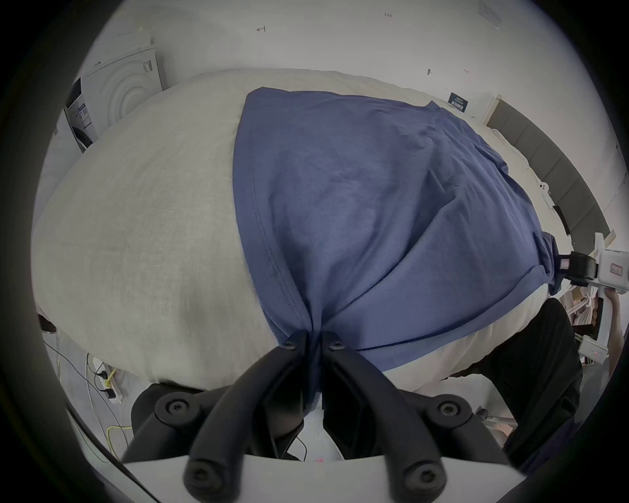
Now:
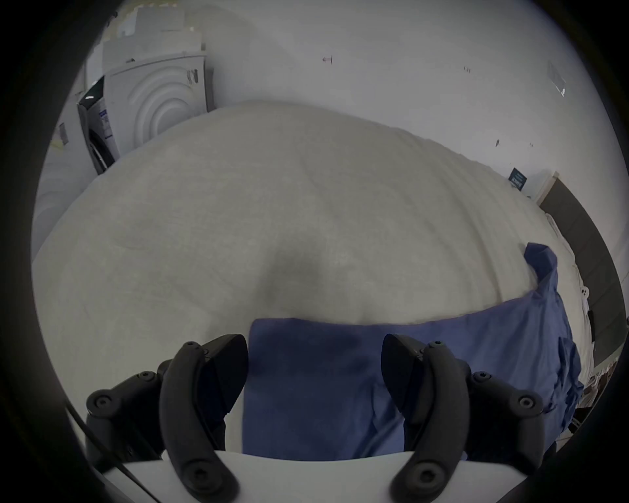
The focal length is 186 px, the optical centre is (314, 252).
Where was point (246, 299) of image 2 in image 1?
[209, 123]
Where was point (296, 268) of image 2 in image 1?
[234, 112]
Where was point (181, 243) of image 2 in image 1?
[173, 125]
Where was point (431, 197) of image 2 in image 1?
[330, 90]
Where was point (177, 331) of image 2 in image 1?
[172, 142]
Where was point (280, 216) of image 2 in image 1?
[227, 104]
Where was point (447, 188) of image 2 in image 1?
[350, 89]
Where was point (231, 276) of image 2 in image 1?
[202, 122]
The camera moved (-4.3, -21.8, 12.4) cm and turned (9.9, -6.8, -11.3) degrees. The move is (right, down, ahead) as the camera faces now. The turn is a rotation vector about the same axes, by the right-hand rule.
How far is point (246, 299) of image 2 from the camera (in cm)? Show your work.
In image 1: (209, 123)
Lens distortion: too large to triangulate
Estimated depth ~ 13.4 cm
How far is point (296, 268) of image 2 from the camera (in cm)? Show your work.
In image 1: (234, 112)
Lens distortion: too large to triangulate
Estimated depth ~ 15.6 cm
